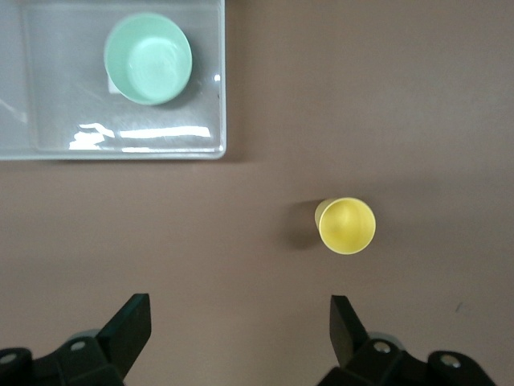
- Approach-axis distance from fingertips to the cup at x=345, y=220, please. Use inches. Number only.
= 12.5
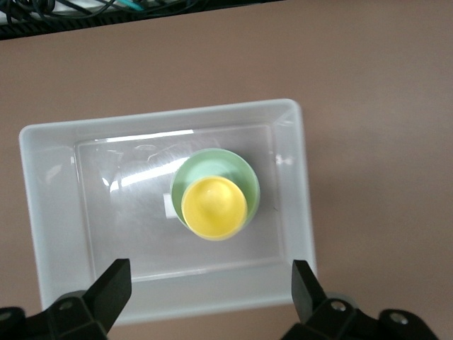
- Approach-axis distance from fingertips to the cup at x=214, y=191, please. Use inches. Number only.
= 6.8
